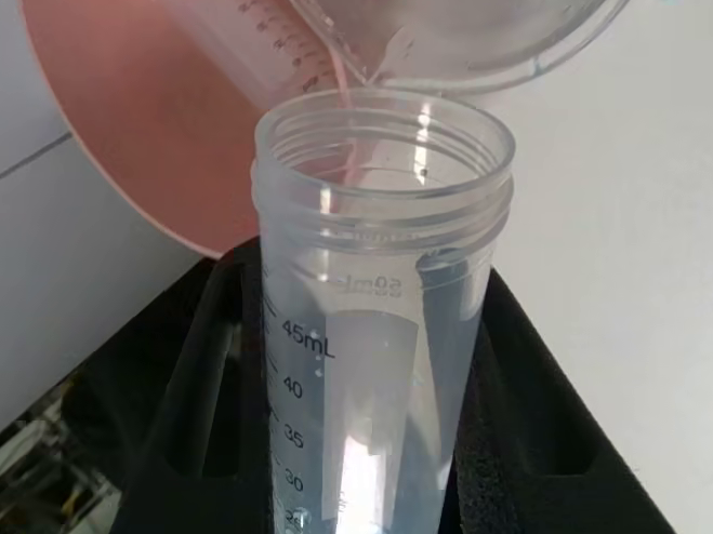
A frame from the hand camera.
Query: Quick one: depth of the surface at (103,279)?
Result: Approximately 25.0 inches.
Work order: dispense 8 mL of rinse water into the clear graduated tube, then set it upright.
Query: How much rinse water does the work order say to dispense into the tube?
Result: 8 mL
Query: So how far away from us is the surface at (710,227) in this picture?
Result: I'd say 9.8 inches.
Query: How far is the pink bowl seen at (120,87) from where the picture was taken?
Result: Its depth is about 11.1 inches.
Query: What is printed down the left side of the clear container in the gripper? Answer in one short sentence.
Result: It has a black measuring scale with numbers and lines.
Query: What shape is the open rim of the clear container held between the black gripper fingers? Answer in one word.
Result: Round
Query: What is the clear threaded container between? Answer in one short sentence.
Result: The clear container is between the black gripper fingers.
